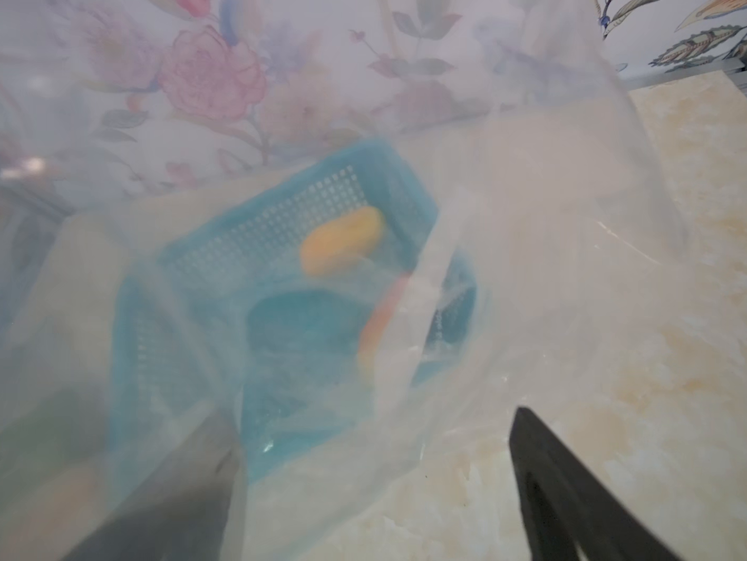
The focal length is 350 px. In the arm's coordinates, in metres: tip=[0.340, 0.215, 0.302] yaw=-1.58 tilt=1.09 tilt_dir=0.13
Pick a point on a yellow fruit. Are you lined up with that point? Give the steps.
Yellow fruit: pixel (343, 240)
Going straight down, the gripper lands at: (463, 480)
Offset right in the picture ≈ -0.116 m
Offset up in the picture ≈ 0.239 m
Picture right, in the arm's axes = (cos(yaw), sin(yaw)) = (cos(-1.58), sin(-1.58)) = (-0.009, -1.000)
Picture up, in the arm's axes = (-sin(yaw), cos(yaw)) = (1.000, -0.009)
Move = offset right × picture right + offset up × picture up = -0.116 × (-0.009, -1.000) + 0.239 × (1.000, -0.009) = (0.240, 0.114) m
Target = tip + move = (0.340, 0.215) + (0.240, 0.114) = (0.580, 0.329) m
Distance to move = √(0.240² + 0.114²) = 0.266 m
Lined up (within 0.02 m)? 0.266 ≥ 0.02, so no
